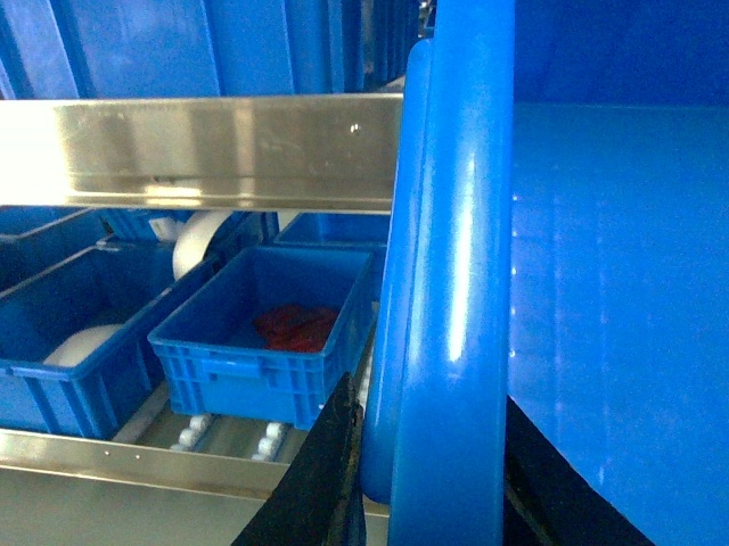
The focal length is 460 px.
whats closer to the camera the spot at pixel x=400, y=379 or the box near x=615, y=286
The spot at pixel x=400, y=379.

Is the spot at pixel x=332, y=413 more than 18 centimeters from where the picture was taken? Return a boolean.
False

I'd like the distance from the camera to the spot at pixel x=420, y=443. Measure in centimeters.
About 7 centimeters.

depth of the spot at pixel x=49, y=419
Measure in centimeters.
About 76 centimeters.

